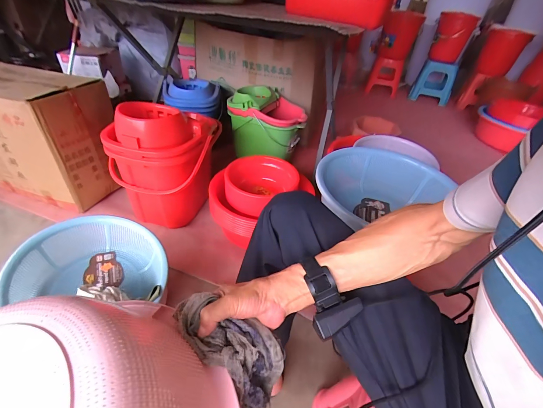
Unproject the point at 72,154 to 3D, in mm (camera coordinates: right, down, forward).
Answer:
(-656, -163, 908)

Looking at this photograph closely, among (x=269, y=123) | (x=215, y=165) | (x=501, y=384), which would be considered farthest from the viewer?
(x=215, y=165)

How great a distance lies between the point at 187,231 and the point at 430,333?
31.78 inches

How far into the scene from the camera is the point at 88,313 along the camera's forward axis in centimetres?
26.5

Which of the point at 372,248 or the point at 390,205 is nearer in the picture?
the point at 372,248

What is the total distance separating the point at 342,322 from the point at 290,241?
13.6 cm

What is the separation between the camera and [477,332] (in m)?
0.28

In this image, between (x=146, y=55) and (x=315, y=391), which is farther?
(x=146, y=55)

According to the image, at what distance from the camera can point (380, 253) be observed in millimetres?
367

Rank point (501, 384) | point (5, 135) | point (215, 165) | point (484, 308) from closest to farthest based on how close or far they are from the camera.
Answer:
point (501, 384), point (484, 308), point (5, 135), point (215, 165)

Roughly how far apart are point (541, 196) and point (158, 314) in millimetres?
437

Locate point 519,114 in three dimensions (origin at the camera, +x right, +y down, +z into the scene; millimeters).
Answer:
(1634, -586, 1815)

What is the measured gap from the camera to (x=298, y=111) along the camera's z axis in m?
1.39

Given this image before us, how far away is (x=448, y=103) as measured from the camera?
2341 mm

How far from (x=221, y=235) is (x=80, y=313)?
74.5 cm

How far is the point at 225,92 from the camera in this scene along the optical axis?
1420 millimetres

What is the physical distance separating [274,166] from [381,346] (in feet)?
2.39

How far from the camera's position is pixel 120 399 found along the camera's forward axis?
205 millimetres

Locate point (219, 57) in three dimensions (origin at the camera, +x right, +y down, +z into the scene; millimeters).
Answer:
(-237, -666, 1253)

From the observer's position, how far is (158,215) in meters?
0.95

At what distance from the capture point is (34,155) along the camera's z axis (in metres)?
0.88

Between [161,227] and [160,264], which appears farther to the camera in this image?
[161,227]

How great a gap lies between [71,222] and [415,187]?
0.97 meters
